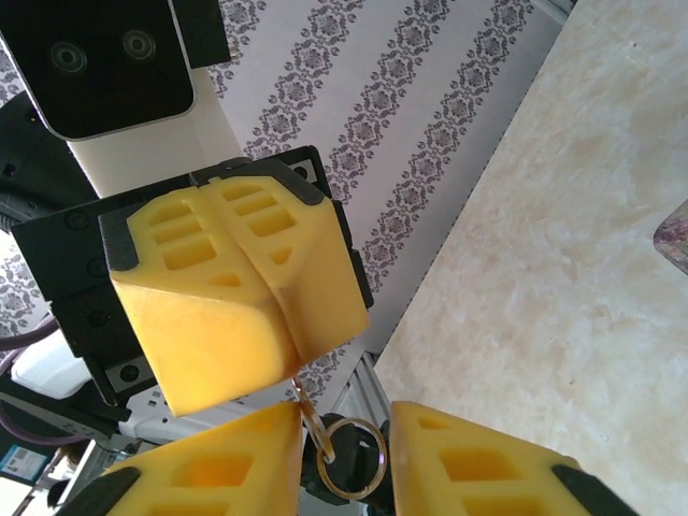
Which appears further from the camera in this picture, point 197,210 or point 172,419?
point 172,419

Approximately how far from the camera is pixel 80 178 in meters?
0.188

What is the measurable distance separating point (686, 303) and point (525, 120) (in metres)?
0.431

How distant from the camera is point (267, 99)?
707 mm

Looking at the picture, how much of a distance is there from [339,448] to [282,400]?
14.17 inches

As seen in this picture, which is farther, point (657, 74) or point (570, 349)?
point (657, 74)

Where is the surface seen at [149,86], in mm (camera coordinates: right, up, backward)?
(-58, 52, -125)

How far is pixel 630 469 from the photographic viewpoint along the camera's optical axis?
299 mm

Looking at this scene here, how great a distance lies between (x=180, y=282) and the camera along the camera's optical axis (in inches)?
3.13

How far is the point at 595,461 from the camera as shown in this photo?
1.064ft

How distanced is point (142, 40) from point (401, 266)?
27.97 inches

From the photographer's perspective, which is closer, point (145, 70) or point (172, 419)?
point (145, 70)

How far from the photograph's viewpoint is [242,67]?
690mm

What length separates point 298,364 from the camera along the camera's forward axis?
7.6 centimetres

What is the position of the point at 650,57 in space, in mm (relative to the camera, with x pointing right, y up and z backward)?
(342, 229, -466)

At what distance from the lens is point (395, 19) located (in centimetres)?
70.9

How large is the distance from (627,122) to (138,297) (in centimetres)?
53.6
